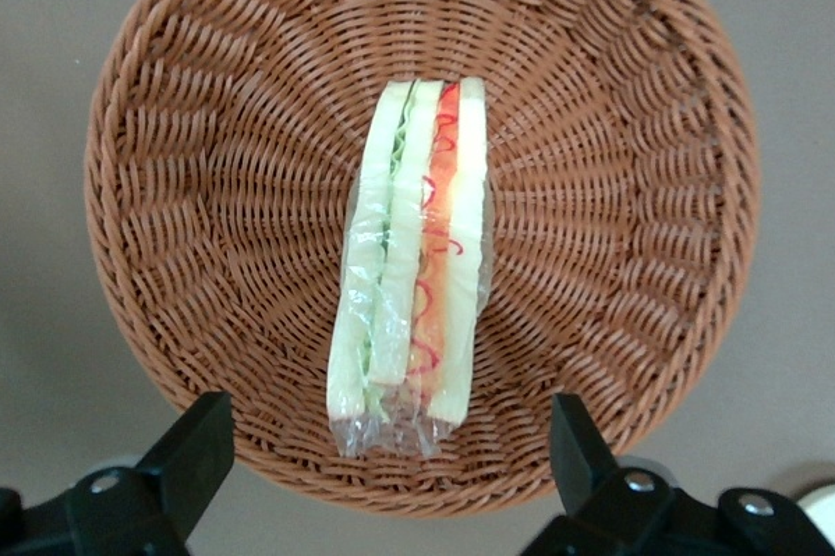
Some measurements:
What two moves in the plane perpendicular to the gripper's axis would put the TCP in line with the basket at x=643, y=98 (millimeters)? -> Go 108 mm to the right and 97 mm up.
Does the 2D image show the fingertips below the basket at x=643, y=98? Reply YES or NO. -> YES.
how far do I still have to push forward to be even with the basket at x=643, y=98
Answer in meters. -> 0.101 m.
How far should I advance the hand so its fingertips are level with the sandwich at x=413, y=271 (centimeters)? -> Approx. 3.4 cm.
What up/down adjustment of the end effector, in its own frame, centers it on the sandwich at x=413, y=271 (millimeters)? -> You'd move 32 mm up.
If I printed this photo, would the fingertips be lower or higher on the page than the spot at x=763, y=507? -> In the photo, the fingertips appear higher than the spot at x=763, y=507.
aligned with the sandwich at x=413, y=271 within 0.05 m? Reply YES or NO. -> YES
